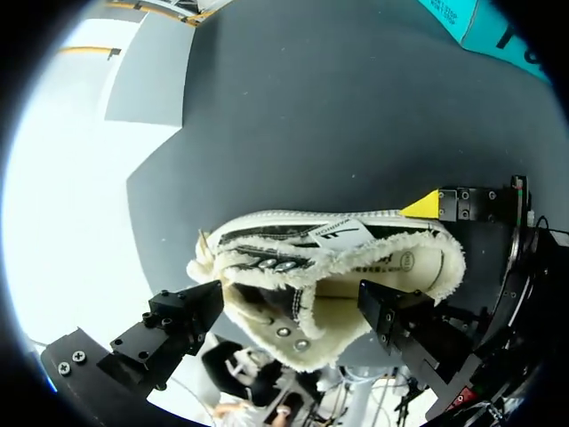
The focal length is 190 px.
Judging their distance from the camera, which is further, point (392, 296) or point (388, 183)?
point (388, 183)

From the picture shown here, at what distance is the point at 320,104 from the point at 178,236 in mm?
304

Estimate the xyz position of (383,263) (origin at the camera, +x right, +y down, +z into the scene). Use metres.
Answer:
(0.077, 0.037, 0.138)

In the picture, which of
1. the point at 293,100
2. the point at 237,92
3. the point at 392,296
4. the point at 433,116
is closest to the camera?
the point at 392,296

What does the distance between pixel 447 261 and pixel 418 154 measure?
0.09 m

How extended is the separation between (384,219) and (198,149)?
24.9 centimetres

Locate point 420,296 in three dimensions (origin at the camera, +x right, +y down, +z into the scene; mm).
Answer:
(59, 35, 65)

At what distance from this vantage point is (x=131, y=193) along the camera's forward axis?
0.40 metres

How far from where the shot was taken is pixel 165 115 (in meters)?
0.21

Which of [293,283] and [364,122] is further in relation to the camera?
[364,122]

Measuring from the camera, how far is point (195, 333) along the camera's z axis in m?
0.07

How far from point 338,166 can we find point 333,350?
5.80 inches

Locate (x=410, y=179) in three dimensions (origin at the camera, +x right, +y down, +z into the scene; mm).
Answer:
(103, -34, 135)

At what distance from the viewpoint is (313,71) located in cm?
15.0

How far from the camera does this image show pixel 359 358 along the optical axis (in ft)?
0.60

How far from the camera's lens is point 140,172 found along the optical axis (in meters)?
0.34

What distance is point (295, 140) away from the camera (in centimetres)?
17.4

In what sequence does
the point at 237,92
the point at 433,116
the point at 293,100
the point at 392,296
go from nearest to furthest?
the point at 392,296 < the point at 433,116 < the point at 293,100 < the point at 237,92

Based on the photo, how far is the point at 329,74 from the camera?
0.14 metres

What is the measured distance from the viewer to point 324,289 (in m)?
0.16

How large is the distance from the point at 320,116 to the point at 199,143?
0.17 meters

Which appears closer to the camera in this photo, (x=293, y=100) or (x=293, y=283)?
(x=293, y=283)

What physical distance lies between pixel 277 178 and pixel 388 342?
0.17 meters
